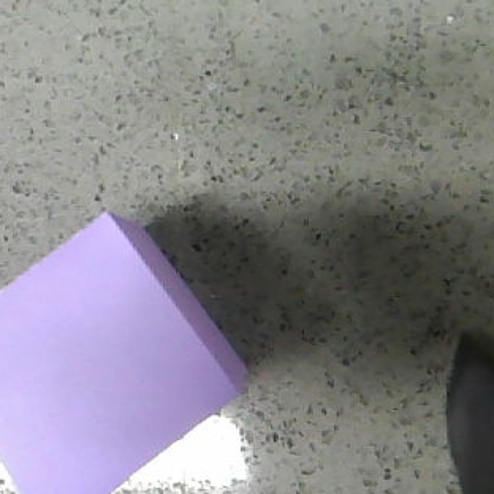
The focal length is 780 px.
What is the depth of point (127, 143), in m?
0.27
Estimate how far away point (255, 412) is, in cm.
25.5
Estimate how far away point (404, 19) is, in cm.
26.7
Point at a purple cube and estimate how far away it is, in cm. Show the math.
Pixel: (95, 360)
Opposite edges: (20, 277), (151, 456)
Apparent size = sqrt((151 - 20)^2 + (456 - 277)^2) = 222 px
Physical size: about 5.7 cm
Distance from the camera = focal length * physical size / apparent size = 780 * 5.7 / 222 = 20.0 cm
